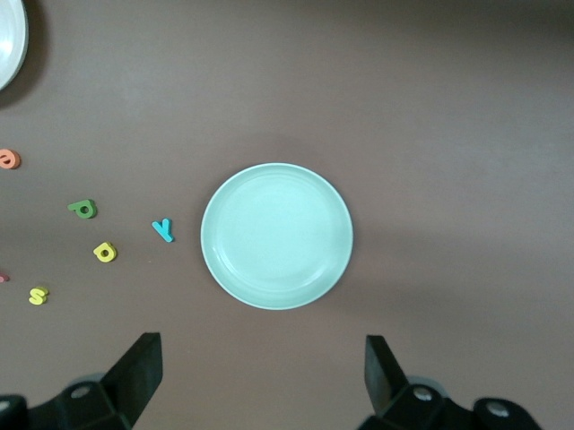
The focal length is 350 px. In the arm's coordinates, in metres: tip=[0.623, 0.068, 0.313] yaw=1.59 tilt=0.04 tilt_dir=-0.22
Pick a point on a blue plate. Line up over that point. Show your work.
Blue plate: pixel (278, 227)
Where the gripper would land: (281, 225)
Offset right in the picture ≈ -0.003 m
Offset up in the picture ≈ -0.004 m
Picture right, in the arm's axes = (cos(yaw), sin(yaw)) = (cos(1.59), sin(1.59)) = (-0.019, 1.000)
Picture up, in the arm's axes = (-sin(yaw), cos(yaw)) = (-1.000, -0.019)
Move = offset right × picture right + offset up × picture up = -0.003 × (-0.019, 1.000) + (-0.004) × (-1.000, -0.019) = (0.004, -0.003) m
Target = tip + move = (0.623, 0.068) + (0.004, -0.003) = (0.627, 0.065) m
Length of the move = √(0.004² + (-0.003)²) = 0.005 m
Lined up before the move (within 0.02 m)? 0.005 < 0.02, so yes
